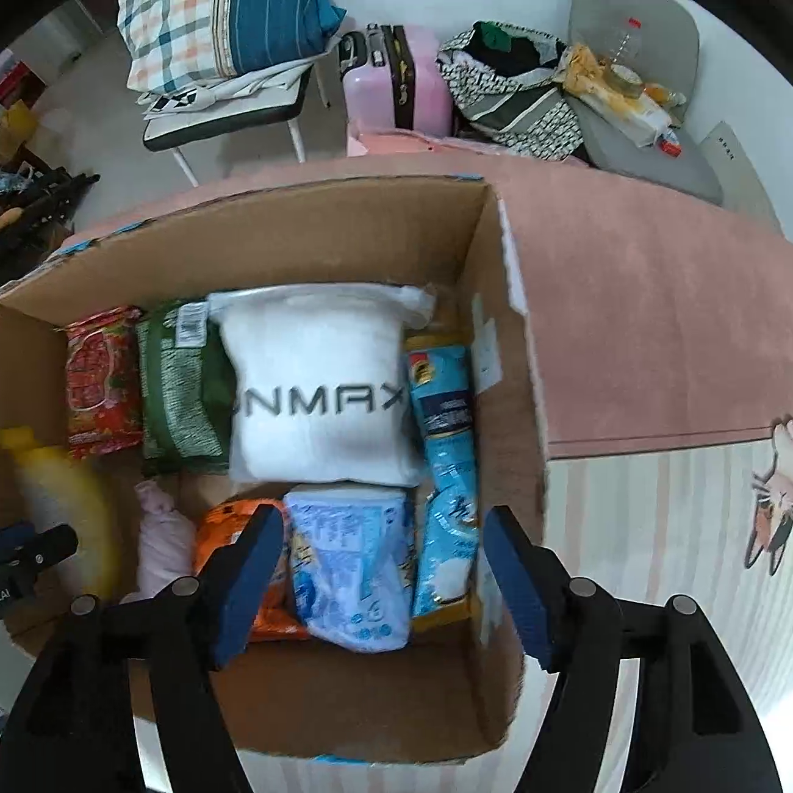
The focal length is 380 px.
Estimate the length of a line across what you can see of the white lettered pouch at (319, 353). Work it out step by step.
Real size ≈ 10.6 cm
Endpoints: (316, 483), (321, 284)
Size in pixels = sqrt((321 - 316)^2 + (483 - 284)^2) = 199 px
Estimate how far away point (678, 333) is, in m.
0.224
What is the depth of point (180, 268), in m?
0.180
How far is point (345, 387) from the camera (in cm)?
17.1
